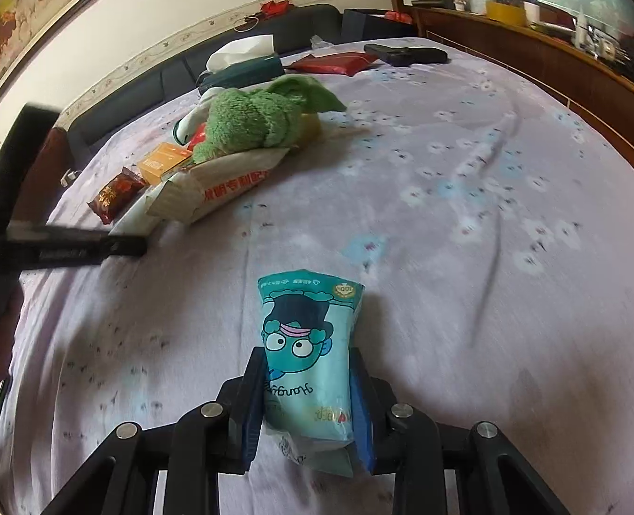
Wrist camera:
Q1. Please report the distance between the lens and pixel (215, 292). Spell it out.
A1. Seven inches.

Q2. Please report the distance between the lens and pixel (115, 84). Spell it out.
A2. Fifty inches.

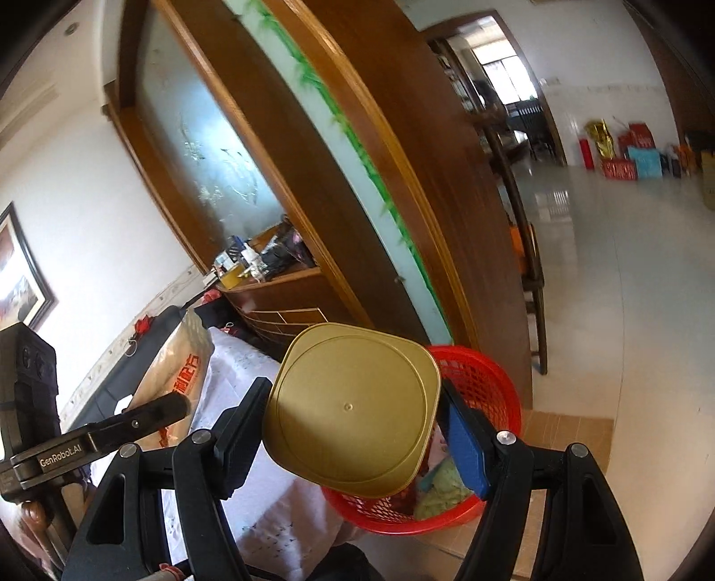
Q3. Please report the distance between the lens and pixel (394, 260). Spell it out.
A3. Twenty-five inches.

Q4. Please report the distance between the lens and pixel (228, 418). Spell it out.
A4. Three inches.

